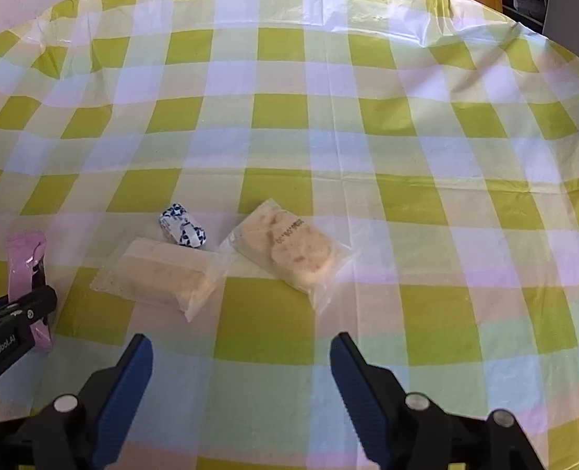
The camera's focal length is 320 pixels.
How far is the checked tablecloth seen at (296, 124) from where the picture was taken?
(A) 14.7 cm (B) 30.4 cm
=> B
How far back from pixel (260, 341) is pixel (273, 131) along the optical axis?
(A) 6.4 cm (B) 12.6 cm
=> B
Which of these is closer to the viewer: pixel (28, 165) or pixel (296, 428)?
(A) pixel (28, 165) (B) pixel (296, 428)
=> B
